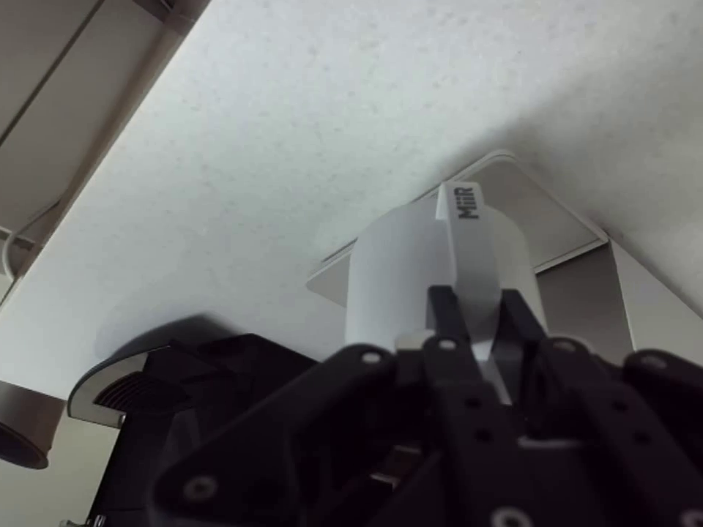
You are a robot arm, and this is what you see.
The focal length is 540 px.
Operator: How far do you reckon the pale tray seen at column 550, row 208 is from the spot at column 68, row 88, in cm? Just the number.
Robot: 90.8
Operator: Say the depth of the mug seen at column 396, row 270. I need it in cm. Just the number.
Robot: 20.0
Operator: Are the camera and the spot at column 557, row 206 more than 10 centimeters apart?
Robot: yes
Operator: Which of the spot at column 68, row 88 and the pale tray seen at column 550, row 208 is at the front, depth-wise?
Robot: pale tray seen at column 550, row 208
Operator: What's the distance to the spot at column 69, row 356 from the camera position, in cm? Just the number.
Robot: 61.0
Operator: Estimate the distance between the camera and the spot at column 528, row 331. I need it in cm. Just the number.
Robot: 13.6
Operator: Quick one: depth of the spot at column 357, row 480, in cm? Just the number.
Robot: 11.7
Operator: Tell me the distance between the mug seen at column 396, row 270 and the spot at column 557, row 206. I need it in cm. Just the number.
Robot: 14.0
